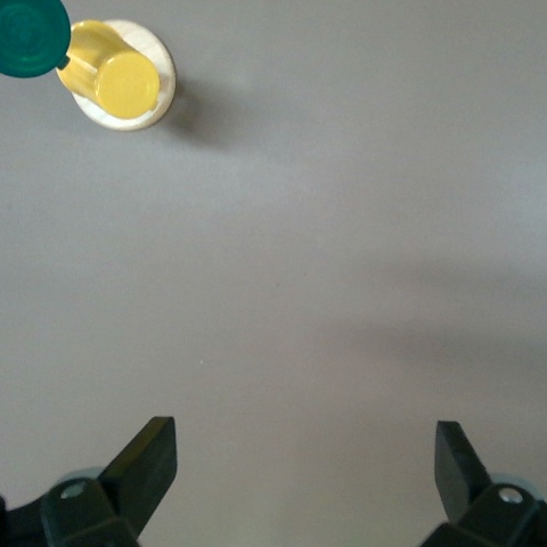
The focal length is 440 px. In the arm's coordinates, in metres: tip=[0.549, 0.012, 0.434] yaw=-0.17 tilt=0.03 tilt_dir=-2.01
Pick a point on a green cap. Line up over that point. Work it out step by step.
Green cap: at (19, 37)
Going straight down, the gripper lands at: (329, 285)
Offset right in the picture ≈ -0.200 m
Offset up in the picture ≈ 0.211 m
Picture right, in the arm's axes = (cos(yaw), sin(yaw)) = (cos(-0.17), sin(-0.17)) = (0.986, -0.169)
Picture up, in the arm's axes = (-sin(yaw), cos(yaw)) = (0.169, 0.986)
Move = offset right * picture right + offset up * picture up = -0.200 * (0.986, -0.169) + 0.211 * (0.169, 0.986) = (-0.162, 0.242) m
New position = tip + move = (0.549, 0.012) + (-0.162, 0.242) = (0.387, 0.254) m
Distance to move = sqrt((-0.162)^2 + 0.242^2) = 0.291 m
Lined up already (within 0.02 m)? 0.291 >= 0.02, so no
